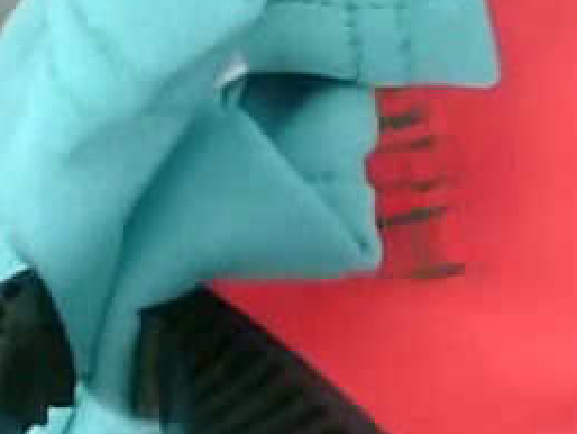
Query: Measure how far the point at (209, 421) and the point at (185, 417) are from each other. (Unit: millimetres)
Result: 3 mm
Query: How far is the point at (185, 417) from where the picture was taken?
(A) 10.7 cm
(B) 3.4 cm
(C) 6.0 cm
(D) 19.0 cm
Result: (A)
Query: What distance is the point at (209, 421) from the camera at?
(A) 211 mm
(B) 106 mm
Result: (B)
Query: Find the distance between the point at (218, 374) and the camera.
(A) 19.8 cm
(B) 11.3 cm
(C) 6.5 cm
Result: (B)
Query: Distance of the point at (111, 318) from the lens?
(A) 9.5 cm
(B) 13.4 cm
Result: (B)
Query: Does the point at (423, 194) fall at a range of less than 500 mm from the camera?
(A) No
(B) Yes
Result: (B)
